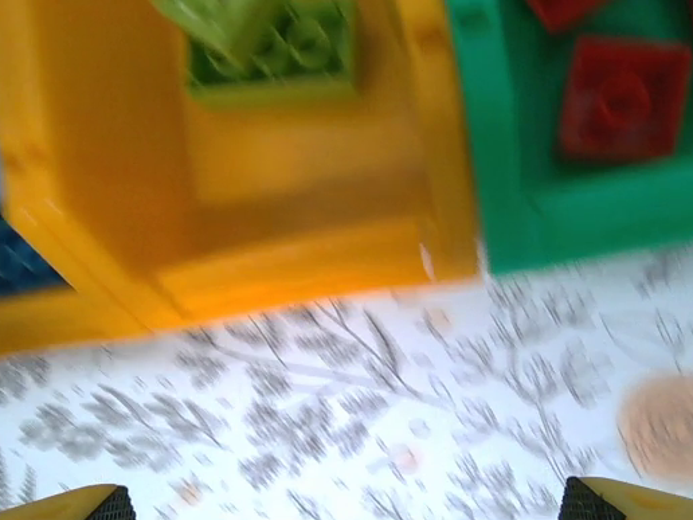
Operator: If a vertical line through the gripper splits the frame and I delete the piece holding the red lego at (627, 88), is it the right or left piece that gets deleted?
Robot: right
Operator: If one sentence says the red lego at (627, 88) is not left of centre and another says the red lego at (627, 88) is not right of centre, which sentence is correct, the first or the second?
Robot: the first
